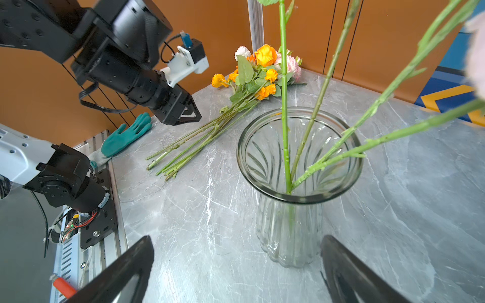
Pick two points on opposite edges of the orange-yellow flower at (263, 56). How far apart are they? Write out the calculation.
Physical span ≈ 6.1 cm
Edge pixels: (257, 60), (275, 50)
Apparent span = √((275 - 257)² + (60 - 50)²) = 21 px
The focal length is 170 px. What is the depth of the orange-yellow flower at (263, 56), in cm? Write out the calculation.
Depth = focal length · physical span / apparent span = 170 · 6.1 / 21 = 49.4 cm
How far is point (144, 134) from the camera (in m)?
0.567
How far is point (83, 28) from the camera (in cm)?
19.4
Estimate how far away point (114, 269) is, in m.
0.070
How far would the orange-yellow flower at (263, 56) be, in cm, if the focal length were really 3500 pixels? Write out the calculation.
Depth = focal length · physical span / apparent span = 3500 · 6.1 / 21 = 1016.7 cm
